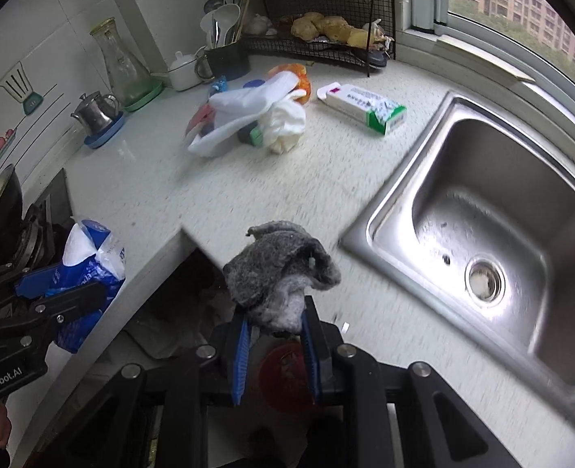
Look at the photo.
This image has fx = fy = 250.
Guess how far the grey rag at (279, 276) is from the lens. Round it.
0.11 m
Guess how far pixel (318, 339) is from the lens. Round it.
0.08 m
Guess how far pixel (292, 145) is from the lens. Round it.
0.29 m
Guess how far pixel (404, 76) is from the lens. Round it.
0.39 m
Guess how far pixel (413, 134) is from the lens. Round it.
0.30 m
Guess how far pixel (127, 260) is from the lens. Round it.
0.27 m
